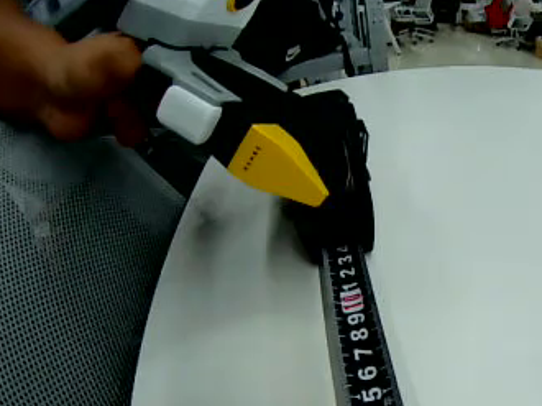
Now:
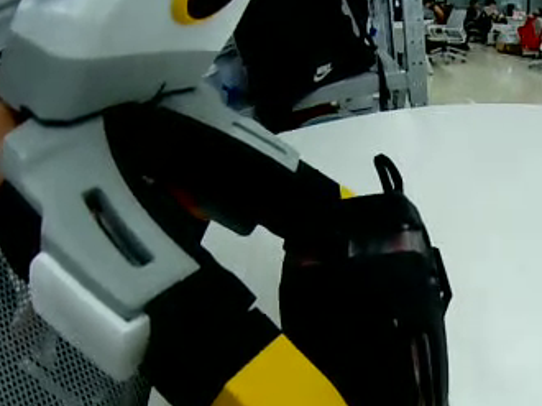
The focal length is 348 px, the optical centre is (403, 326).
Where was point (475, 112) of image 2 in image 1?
[420, 74]
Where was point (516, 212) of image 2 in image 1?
[438, 131]
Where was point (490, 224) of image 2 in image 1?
[417, 138]
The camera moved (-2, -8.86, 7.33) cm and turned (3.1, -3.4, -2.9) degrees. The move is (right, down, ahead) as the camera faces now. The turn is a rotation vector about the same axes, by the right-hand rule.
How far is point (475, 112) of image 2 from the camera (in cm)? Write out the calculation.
Same point in image 1: (420, 74)
Lens distortion: too large to triangulate
Estimated depth: about 37.1 cm
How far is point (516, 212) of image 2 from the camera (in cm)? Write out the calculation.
Same point in image 1: (438, 131)
Lens distortion: too large to triangulate
Estimated depth: about 22.9 cm
